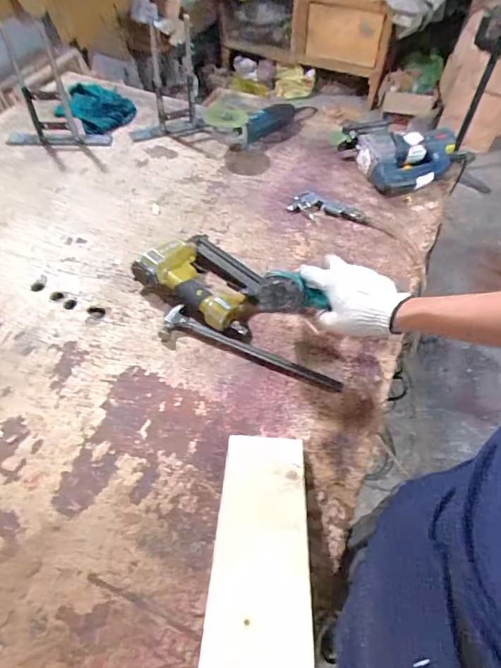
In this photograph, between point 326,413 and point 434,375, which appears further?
point 434,375

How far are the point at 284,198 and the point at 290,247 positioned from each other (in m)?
0.15

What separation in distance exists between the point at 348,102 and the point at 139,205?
2092 mm

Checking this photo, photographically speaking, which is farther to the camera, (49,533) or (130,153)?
(130,153)

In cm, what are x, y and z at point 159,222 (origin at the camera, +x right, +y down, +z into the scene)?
(-18.1, -22.2, 88.8)

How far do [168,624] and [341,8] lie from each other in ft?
7.57

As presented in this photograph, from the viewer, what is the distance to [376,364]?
699mm

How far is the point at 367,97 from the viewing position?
2477 mm

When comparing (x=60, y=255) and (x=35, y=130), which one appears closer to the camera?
(x=60, y=255)

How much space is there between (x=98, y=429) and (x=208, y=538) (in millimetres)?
213

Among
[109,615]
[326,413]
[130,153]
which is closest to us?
[109,615]

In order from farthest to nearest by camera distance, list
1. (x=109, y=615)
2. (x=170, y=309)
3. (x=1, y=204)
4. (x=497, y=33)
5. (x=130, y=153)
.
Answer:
1. (x=497, y=33)
2. (x=130, y=153)
3. (x=1, y=204)
4. (x=170, y=309)
5. (x=109, y=615)

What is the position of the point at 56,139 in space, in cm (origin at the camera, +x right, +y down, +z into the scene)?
(-44.6, -44.8, 103.2)

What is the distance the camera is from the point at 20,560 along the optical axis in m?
0.52

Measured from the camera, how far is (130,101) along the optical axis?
115.4 cm

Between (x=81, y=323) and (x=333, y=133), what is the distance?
2.443 ft

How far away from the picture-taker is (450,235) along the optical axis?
181.1 cm

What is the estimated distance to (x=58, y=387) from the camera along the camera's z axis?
66.1 cm

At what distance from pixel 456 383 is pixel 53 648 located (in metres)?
1.37

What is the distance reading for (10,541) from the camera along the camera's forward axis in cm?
53.3

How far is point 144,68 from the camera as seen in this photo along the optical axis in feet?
8.20

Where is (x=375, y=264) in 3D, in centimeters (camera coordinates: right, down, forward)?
(23.1, -12.9, 83.2)

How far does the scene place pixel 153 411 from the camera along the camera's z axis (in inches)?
25.46
